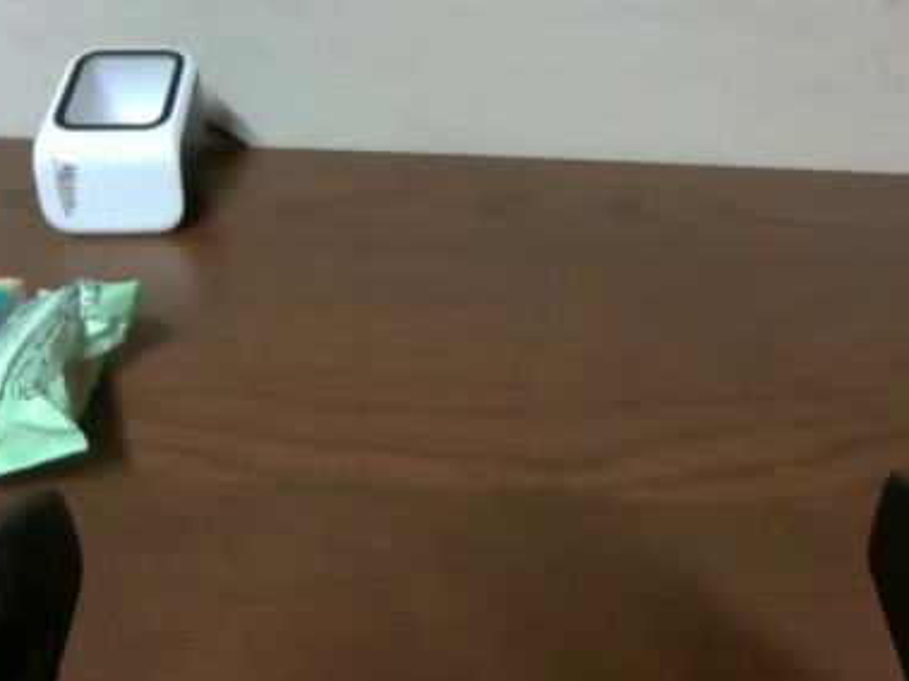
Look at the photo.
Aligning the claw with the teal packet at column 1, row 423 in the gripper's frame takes 17.8cm to the left and 10.5cm down.
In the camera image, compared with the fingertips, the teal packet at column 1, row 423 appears higher.
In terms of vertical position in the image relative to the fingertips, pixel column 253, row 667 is further down.
